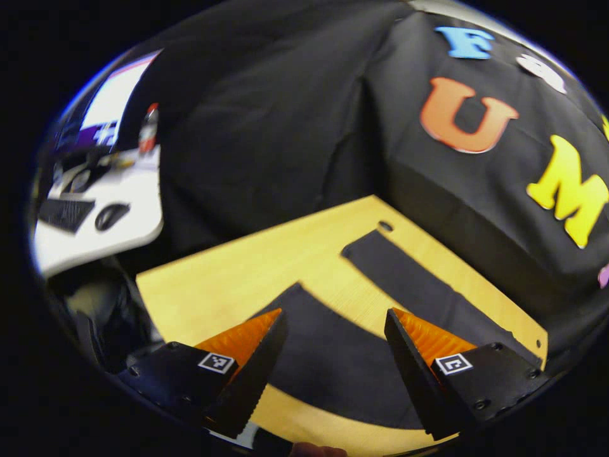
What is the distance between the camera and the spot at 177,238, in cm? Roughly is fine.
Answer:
70 centimeters
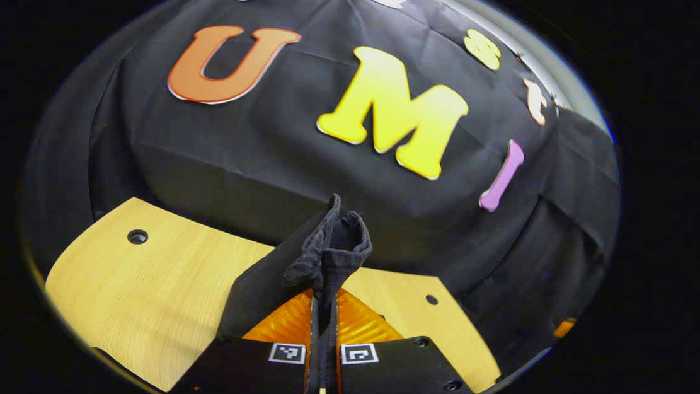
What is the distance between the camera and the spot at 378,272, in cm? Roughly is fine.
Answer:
57 centimeters
